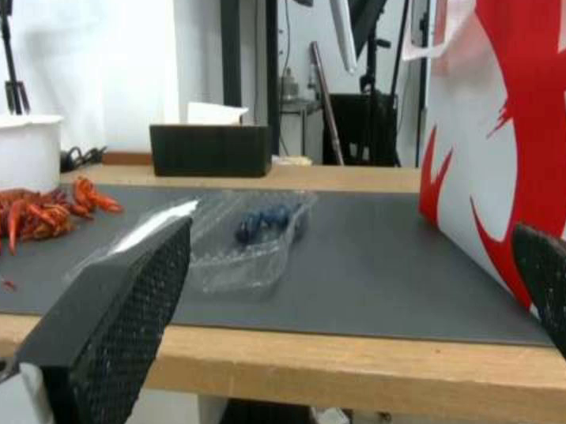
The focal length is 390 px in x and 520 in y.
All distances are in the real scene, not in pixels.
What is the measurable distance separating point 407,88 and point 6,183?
246.9cm

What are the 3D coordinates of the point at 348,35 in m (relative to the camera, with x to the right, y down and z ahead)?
(0.223, -0.449, 1.282)

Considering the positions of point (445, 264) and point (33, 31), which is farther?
point (33, 31)

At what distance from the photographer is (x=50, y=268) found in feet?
1.269

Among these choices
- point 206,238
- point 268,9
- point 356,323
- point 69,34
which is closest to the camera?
point 356,323

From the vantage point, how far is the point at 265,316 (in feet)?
0.970

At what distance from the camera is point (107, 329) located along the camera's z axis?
0.262ft

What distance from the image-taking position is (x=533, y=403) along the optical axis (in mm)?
208

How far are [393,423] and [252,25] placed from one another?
1110mm

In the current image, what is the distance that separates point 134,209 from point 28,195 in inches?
4.91

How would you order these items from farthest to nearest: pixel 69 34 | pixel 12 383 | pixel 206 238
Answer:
pixel 69 34 → pixel 206 238 → pixel 12 383

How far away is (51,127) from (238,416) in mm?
907

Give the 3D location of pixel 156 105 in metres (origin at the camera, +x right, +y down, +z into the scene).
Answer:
(-0.284, -0.181, 0.899)

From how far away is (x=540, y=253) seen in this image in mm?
96

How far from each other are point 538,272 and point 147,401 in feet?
3.878

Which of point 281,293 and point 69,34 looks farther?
point 69,34

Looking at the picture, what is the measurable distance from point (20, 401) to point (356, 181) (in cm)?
67.6

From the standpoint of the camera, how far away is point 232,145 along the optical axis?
74.8 centimetres

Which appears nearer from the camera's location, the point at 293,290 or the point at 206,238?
the point at 293,290

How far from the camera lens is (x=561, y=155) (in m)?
0.232

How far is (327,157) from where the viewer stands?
274.2cm

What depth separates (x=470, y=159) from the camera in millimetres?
334

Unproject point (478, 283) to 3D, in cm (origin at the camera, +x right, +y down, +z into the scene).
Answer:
(17.3, 4.7, 32.3)
